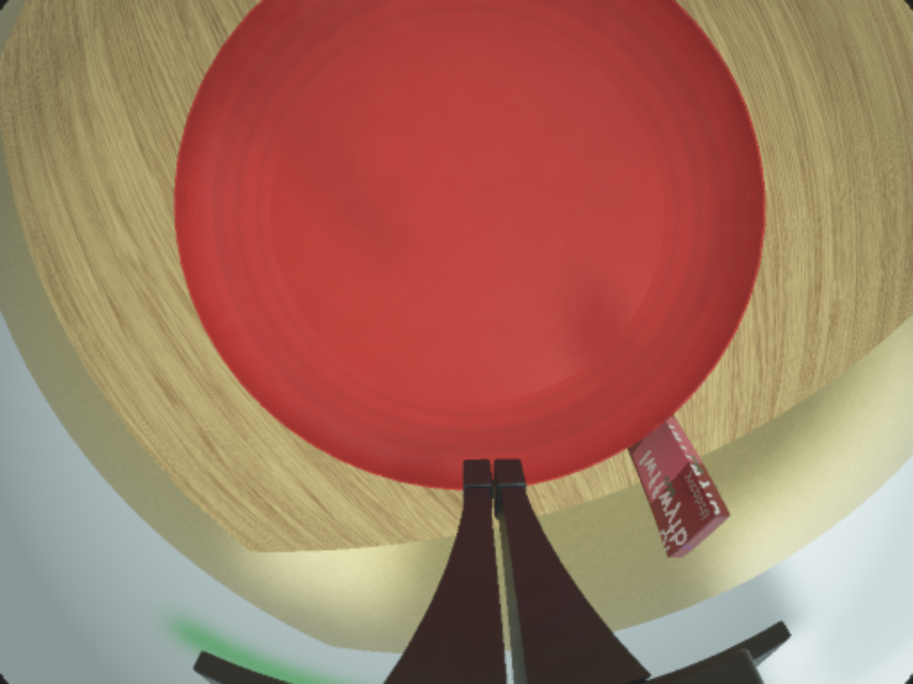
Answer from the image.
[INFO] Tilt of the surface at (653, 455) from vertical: 0°
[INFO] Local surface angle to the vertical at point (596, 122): 90°
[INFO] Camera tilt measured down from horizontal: 62°
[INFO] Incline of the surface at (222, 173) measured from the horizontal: 32°
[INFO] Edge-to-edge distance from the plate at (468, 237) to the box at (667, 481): 6 millimeters
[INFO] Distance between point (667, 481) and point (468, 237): 157 millimeters
